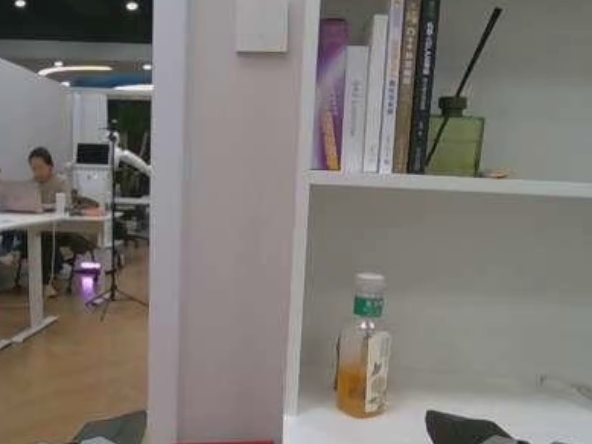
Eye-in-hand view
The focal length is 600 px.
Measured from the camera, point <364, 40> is 37 inches away.
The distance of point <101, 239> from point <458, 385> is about 189 inches.
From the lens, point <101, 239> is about 211 inches away.
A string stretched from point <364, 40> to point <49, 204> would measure 160 inches.
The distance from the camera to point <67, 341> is 141 inches.
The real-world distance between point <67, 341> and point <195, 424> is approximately 110 inches.
